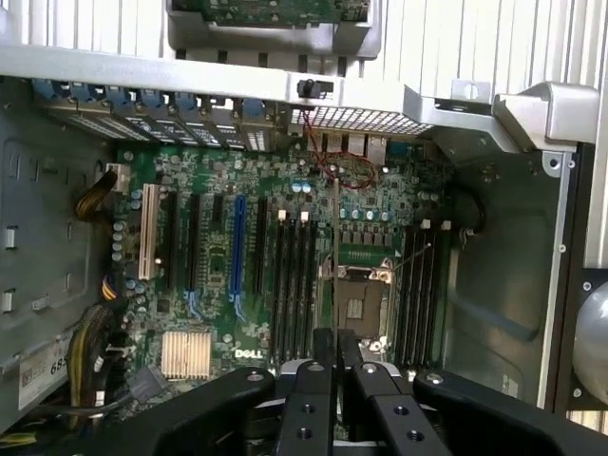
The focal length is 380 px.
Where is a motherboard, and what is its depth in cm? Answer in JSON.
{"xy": [226, 235], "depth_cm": 35.1}
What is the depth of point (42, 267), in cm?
25.6
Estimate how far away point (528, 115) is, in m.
0.219
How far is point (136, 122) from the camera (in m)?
0.261
